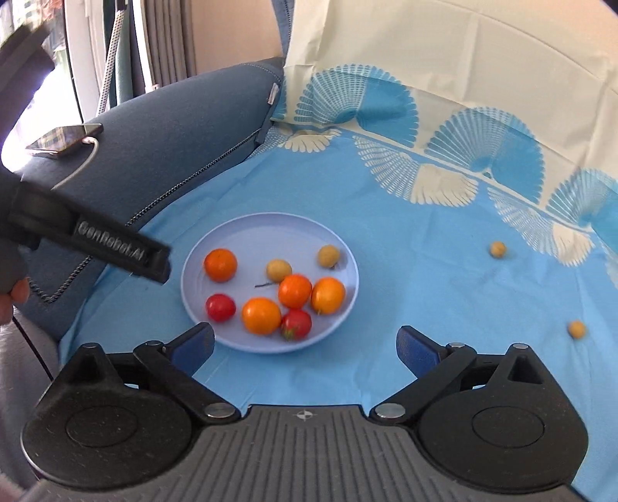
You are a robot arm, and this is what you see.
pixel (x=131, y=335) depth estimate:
265 millimeters
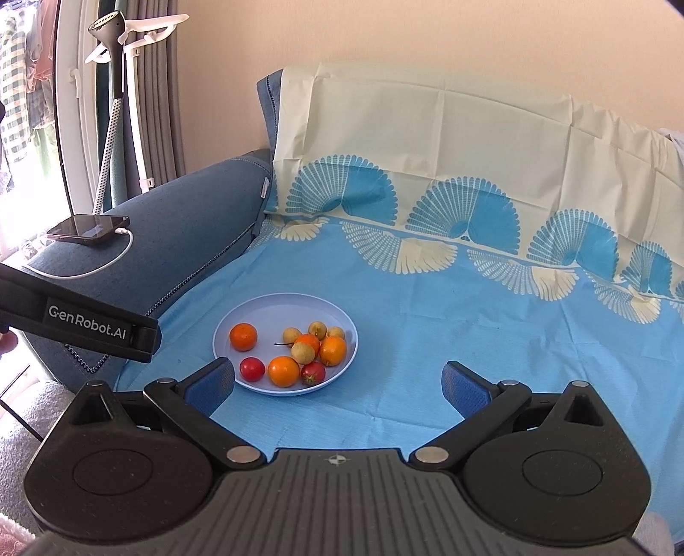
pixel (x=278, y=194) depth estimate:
721 millimeters
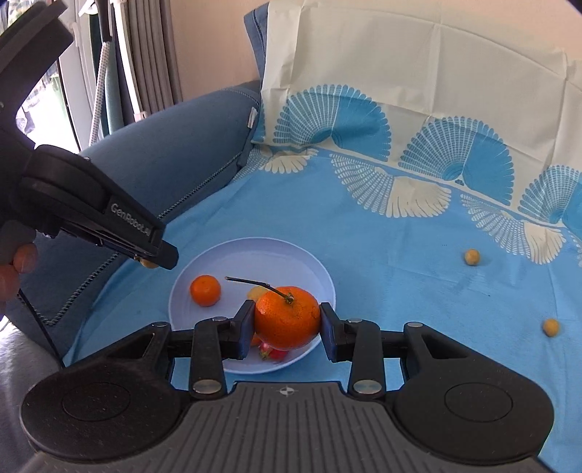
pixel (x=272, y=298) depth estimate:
126 millimeters
